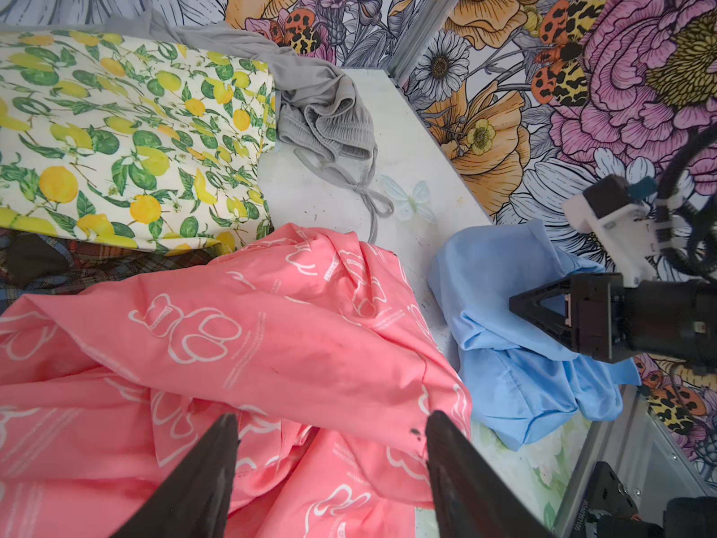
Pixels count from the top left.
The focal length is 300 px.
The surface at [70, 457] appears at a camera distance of 0.135 m.
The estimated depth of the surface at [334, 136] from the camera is 0.434 m.
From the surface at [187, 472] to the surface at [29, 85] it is 0.299 m.
